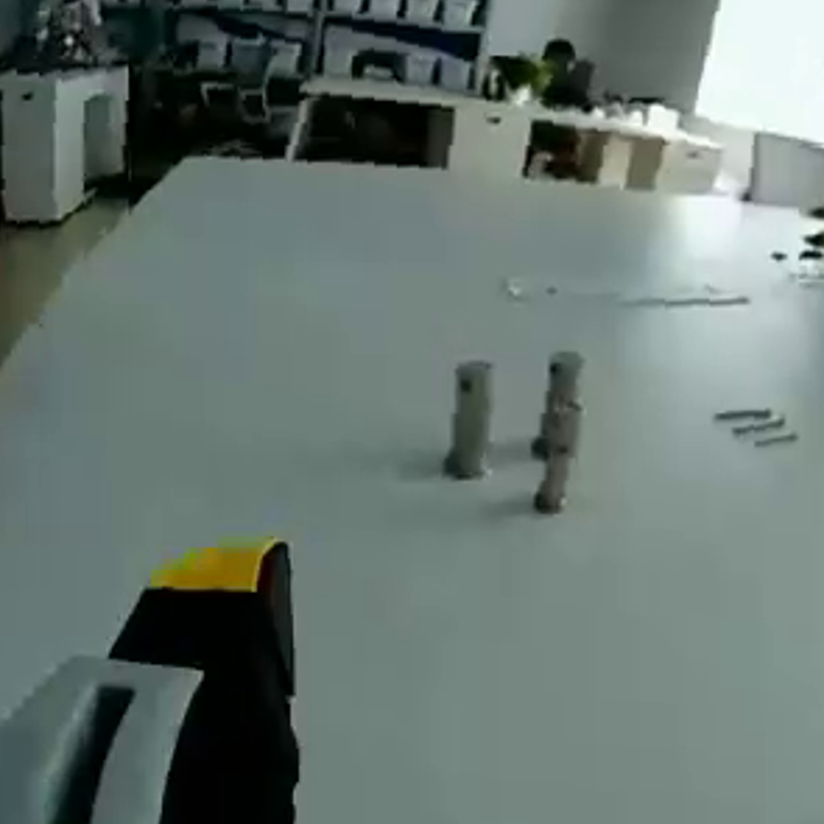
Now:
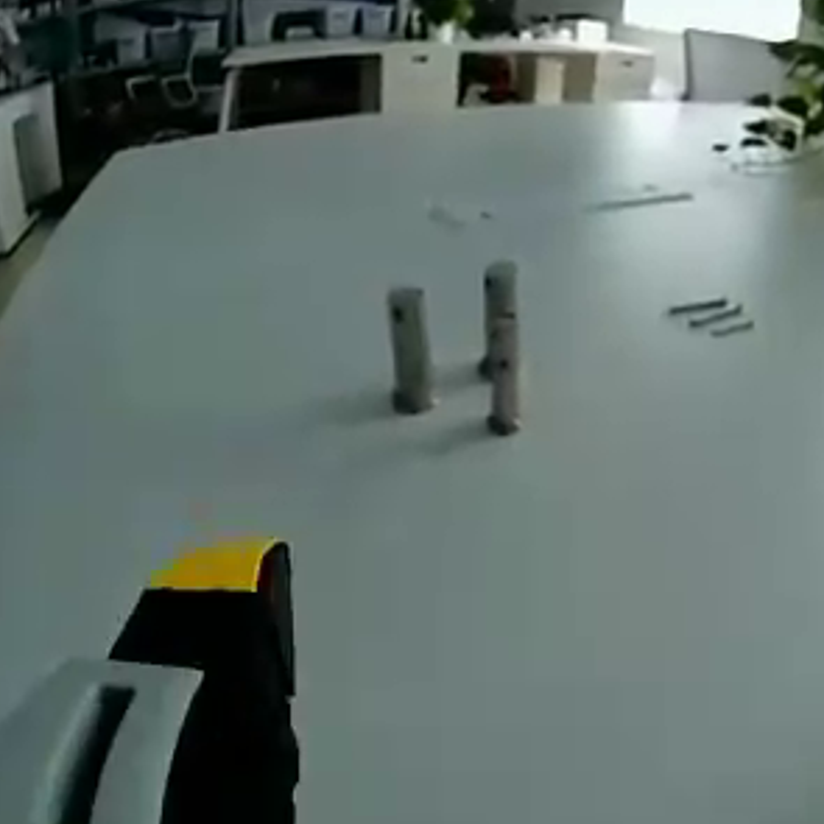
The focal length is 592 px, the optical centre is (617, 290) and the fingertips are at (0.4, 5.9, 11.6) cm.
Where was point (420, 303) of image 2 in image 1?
[486, 377]
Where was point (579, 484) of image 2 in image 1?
[618, 569]
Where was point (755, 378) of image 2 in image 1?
[792, 489]
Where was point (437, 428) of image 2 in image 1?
[483, 496]
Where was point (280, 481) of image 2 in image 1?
[315, 516]
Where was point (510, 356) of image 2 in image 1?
[569, 443]
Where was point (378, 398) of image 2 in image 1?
[428, 458]
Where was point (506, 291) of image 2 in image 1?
[570, 381]
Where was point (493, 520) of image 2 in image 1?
[531, 592]
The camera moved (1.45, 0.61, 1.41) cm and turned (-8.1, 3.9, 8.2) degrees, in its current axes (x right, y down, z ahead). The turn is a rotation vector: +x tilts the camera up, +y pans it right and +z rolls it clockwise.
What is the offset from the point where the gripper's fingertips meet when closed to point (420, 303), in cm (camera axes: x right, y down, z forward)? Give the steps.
Match in image 1: (486, 377)
Lens distortion: too large to triangulate
Estimated depth ≈ 27.7 cm
Right of the camera ≈ -9.6 cm
Down from the camera ≈ 0.6 cm
Offset = (right, down, depth) - fingertips = (-9.6, 0.6, 27.7) - (0.4, 5.9, 11.6) = (-10.0, -5.3, 16.1) cm
Would the fingertips close on that exact spot? no
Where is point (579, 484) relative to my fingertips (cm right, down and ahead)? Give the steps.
Match in image 1: (618, 569)
Lens distortion: too large to triangulate
Estimated depth ≈ 26.6 cm
Right of the camera ≈ -1.8 cm
Down from the camera ≈ 9.1 cm
Offset = (right, down, depth) - fingertips = (-1.8, 9.1, 26.6) - (0.4, 5.9, 11.6) = (-2.2, 3.2, 15.0) cm
Would the fingertips close on that exact spot? no
